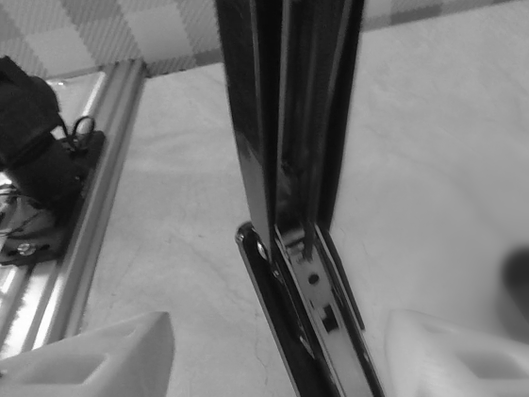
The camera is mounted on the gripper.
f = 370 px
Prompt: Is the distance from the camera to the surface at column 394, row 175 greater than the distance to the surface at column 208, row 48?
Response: No

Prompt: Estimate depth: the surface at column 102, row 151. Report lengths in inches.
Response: 18.9 in

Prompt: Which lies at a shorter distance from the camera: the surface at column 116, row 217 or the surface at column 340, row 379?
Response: The surface at column 340, row 379

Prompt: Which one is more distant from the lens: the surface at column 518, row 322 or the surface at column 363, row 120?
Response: The surface at column 363, row 120

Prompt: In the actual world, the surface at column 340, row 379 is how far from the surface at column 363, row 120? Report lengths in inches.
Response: 14.1 in

